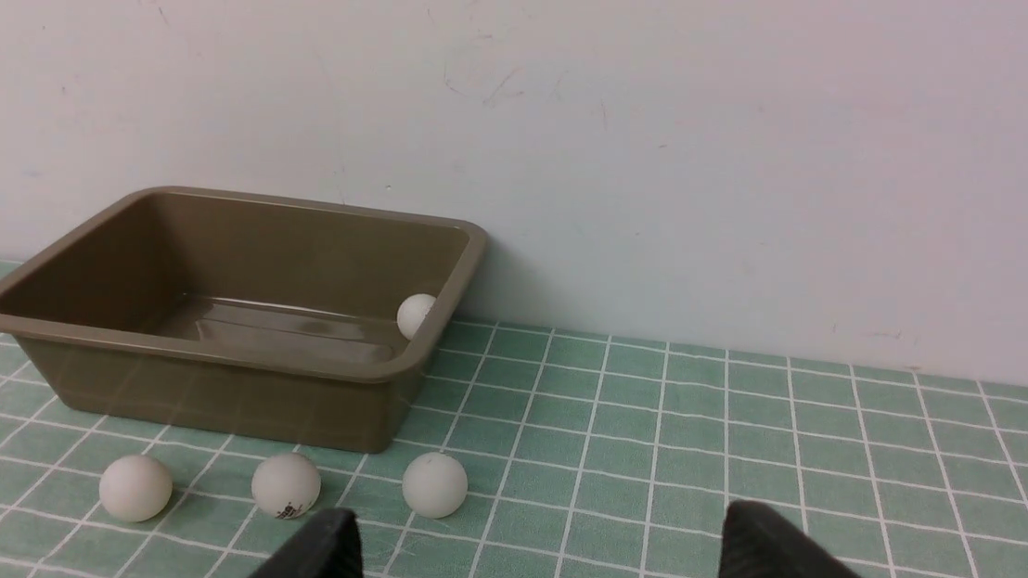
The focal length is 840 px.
What width must the gripper clear to close on the white ball @ [436, 476] in inches? 1.5
what is distance of the white ball @ [436, 476] to the camera
Give it in inches. 19.9
